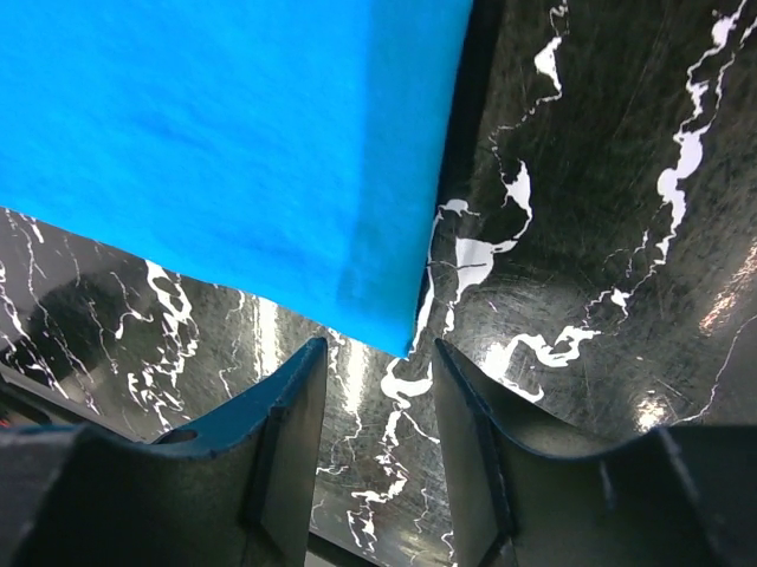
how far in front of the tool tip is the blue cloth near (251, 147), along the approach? Roughly 5.1cm.
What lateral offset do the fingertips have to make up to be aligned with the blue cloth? Maybe 4.1cm to the left.
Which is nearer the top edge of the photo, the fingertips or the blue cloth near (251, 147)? The blue cloth near (251, 147) is nearer the top of the photo than the fingertips.
